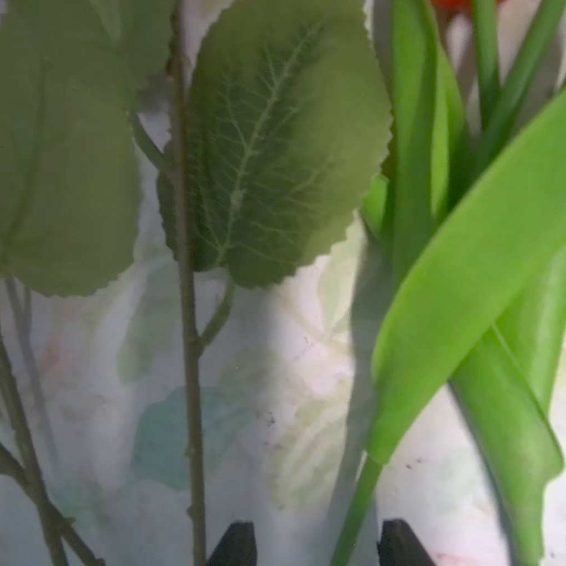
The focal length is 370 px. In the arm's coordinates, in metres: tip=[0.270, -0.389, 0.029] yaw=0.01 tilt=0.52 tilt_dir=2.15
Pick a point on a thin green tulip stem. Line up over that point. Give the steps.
Thin green tulip stem: pixel (370, 470)
Spot straight below the gripper: (334, 491)
Offset right in the picture ~ 0.012 m
Offset up in the picture ~ 0.009 m
Picture right, in the arm's axes = (cos(yaw), sin(yaw)) = (cos(0.01), sin(0.01)) = (1.000, 0.010)
Picture up, in the arm's axes = (-sin(yaw), cos(yaw)) = (-0.010, 1.000)
Move = offset right * picture right + offset up * picture up = 0.012 * (1.000, 0.010) + 0.009 * (-0.010, 1.000) = (0.012, 0.009) m
Target = tip + move = (0.270, -0.389) + (0.012, 0.009) = (0.282, -0.380) m
Length of the move = sqrt(0.012**2 + 0.009**2) = 0.015 m
Lined up before moving (within 0.02 m)? 0.015 < 0.02, so yes
